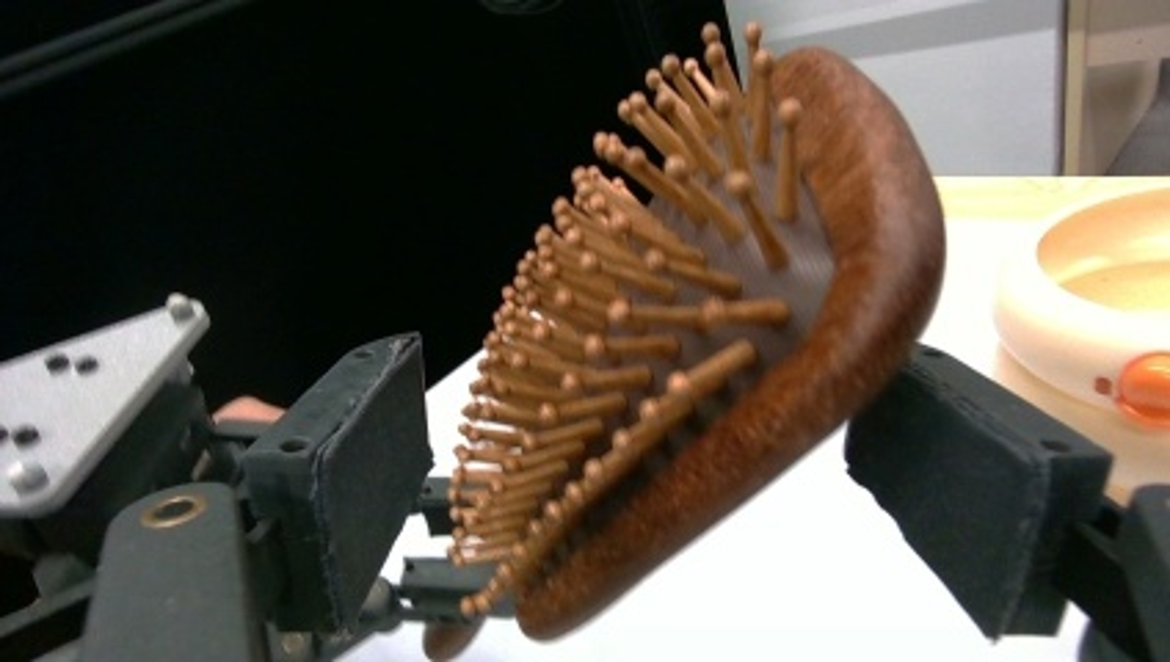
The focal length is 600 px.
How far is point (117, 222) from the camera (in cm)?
99.2
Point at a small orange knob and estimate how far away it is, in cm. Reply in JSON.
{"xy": [1143, 384], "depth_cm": 15.9}
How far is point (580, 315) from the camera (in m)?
0.10
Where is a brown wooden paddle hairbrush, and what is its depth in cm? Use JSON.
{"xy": [713, 313], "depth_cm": 8.5}
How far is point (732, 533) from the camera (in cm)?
27.2
